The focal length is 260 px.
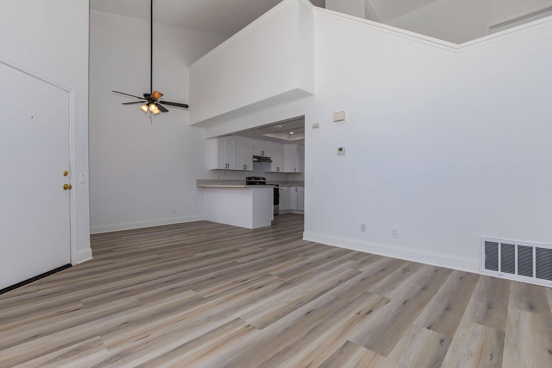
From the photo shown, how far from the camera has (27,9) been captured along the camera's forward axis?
2.68 meters

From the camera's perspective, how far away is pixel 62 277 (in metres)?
2.79

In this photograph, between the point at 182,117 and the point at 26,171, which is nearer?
the point at 26,171

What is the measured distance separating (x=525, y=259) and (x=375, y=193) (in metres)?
1.59

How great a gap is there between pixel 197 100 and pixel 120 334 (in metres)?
5.46

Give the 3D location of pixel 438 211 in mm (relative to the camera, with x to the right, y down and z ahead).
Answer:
(1893, 318, 3053)

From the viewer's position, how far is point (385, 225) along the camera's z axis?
346cm

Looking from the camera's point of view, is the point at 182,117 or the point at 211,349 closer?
the point at 211,349

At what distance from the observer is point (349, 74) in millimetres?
3822

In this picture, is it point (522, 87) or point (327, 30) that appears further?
point (327, 30)

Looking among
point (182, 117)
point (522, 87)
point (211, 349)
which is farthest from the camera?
point (182, 117)

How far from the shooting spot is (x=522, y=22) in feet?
13.4

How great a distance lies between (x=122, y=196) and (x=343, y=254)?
4.68 metres

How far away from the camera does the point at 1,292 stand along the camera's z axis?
2.35 meters

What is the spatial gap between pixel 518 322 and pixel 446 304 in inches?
16.5

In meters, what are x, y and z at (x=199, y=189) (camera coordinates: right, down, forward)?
(-2.00, 0.14, 6.88)

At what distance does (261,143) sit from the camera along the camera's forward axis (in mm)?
8250

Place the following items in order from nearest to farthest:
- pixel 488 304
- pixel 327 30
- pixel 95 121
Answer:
pixel 488 304
pixel 327 30
pixel 95 121

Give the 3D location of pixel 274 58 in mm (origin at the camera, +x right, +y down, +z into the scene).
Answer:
(-28, -2035, 4238)

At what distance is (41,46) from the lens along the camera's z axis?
9.37 feet

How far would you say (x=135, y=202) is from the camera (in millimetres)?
5727

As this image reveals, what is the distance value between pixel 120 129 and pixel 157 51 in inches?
78.8

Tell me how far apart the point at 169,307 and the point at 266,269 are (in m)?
1.14
